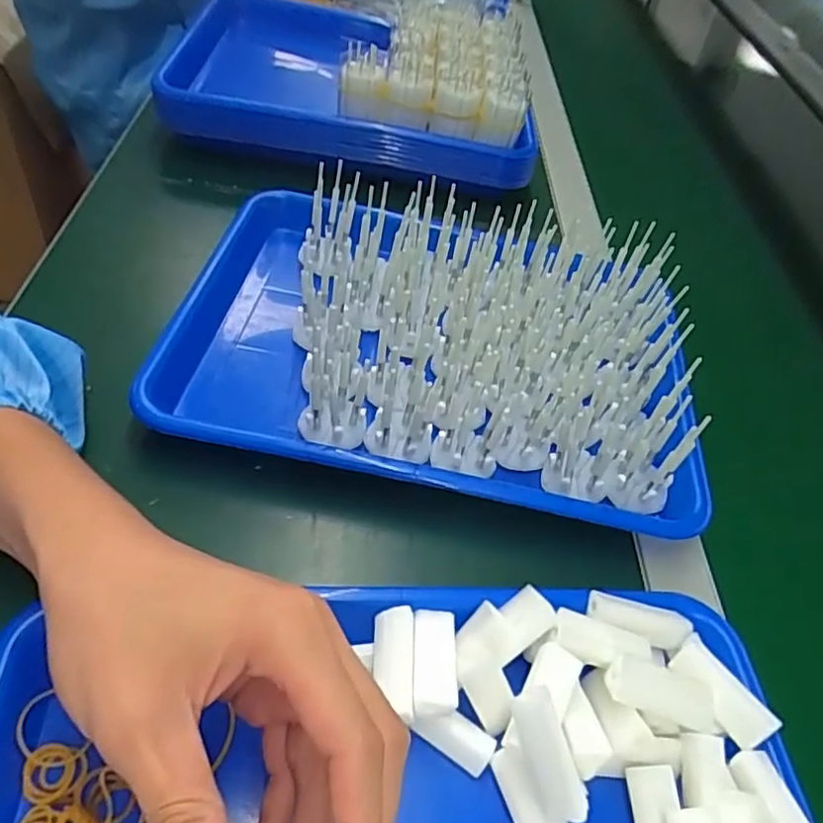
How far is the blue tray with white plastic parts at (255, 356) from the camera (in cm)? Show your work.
Endpoints: (130, 385), (712, 505)
Real span ≈ 38.3 cm
Span in the image = √((712 − 130)² + (505 − 385)²) = 594 px
Focal length ≈ 650 px
Distance from the camera = focal length × real span ÷ span in the image = 650 × 38.3 ÷ 594 = 41.9 cm
